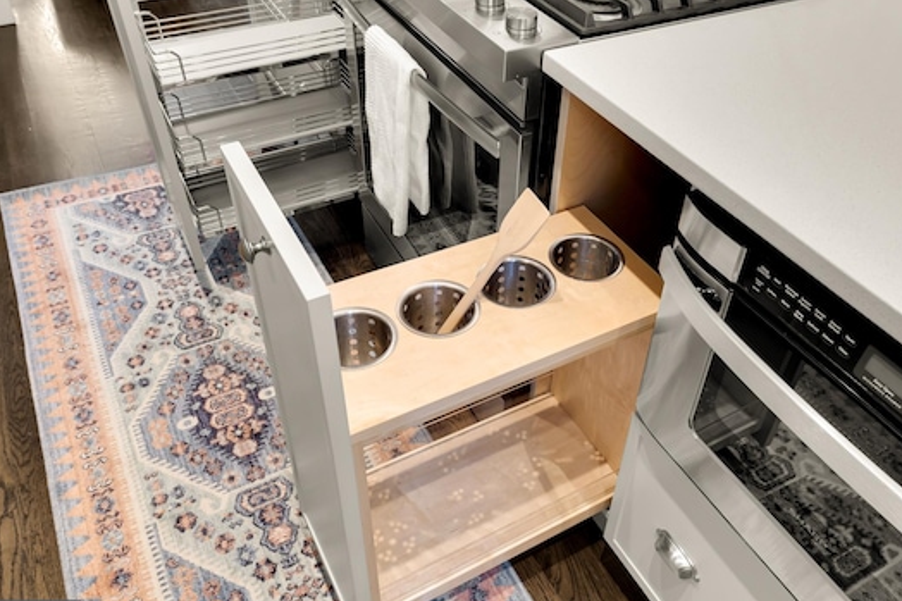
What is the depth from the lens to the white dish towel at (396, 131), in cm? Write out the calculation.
Edge pixels: (391, 35), (395, 236)
Real span parallel to the image plane ≈ 35.3 cm
Span in pixels = √((395 − 391)² + (236 − 35)²) = 201 px
Focal length ≈ 770 px
Depth = focal length × real span / span in pixels = 770 × 35.3 / 201 = 135.2 cm
